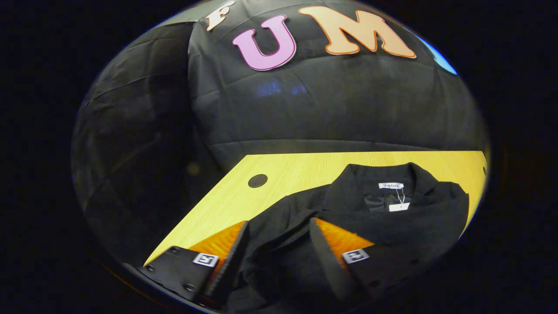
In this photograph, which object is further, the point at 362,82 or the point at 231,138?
the point at 231,138

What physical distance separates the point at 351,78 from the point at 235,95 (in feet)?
1.55

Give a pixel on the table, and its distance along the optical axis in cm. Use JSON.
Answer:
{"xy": [283, 174], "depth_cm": 33.3}

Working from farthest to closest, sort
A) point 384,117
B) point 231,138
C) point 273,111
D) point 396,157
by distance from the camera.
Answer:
1. point 231,138
2. point 273,111
3. point 384,117
4. point 396,157

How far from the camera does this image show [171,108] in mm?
638

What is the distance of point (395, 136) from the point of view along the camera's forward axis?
35.3 centimetres

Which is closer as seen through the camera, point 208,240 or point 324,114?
point 208,240

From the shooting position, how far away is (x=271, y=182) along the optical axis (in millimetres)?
315

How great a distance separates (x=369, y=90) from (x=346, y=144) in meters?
0.24

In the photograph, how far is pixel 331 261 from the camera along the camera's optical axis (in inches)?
2.59

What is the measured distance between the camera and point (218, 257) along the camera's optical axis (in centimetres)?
6.7

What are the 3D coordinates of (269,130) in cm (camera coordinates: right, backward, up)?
(-2.9, -58.2, 19.1)

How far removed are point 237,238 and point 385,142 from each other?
53.1 centimetres

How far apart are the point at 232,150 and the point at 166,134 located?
1.625 feet

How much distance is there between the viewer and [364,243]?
7.4cm

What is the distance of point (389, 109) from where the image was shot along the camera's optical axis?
1.023 feet

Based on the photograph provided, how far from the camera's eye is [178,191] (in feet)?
2.59

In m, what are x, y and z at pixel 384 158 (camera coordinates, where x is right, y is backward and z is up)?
(0.276, -0.294, 0.034)

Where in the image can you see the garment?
(392,226)
